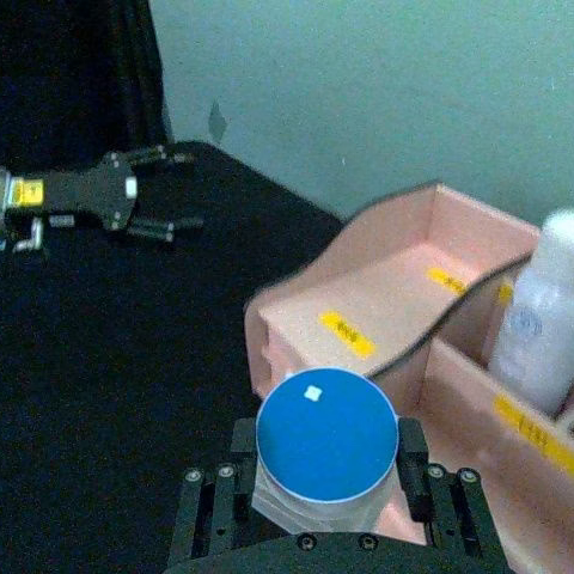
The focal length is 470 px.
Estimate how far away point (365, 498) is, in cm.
14.4
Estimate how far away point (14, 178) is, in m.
0.38
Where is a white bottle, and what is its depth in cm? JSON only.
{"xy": [554, 316], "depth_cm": 22.5}
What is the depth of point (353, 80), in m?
0.53
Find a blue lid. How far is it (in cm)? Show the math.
Position in the image: (325, 425)
Opposite edges: (256, 435), (397, 435)
Size in the image = 397 - 256 = 141 px
Real size ≈ 4.5 cm
Depth = focal length * real size / size in the image = 470 * 4.5 / 141 = 15.0 cm
